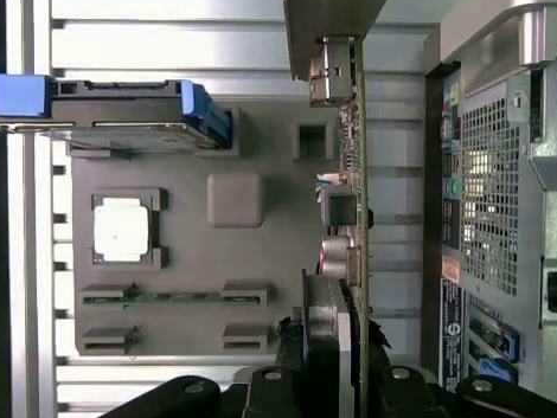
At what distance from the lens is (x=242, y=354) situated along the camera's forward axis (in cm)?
39.1

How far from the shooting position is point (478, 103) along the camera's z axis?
0.292 m

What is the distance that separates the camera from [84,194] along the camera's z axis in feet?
1.260

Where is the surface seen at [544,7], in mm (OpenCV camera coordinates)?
(128, -97, 212)

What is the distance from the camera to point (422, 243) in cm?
37.1

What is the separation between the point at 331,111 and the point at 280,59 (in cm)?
6.1

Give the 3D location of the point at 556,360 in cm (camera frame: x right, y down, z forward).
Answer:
(13.4, 7.4, 21.8)

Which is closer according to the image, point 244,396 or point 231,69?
point 244,396

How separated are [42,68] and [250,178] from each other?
254 mm

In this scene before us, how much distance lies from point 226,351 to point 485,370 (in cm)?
19.2

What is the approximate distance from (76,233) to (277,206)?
16.4 cm

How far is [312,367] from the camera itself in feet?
0.384

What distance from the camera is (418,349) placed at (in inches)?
15.14

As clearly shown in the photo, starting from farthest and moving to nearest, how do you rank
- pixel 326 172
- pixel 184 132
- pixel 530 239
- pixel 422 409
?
pixel 326 172
pixel 184 132
pixel 530 239
pixel 422 409

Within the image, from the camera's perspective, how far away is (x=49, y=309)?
398 mm

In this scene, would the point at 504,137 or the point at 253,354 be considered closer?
the point at 504,137

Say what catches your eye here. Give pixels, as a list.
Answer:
- gpu (353,181)

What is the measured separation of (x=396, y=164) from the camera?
1.254ft
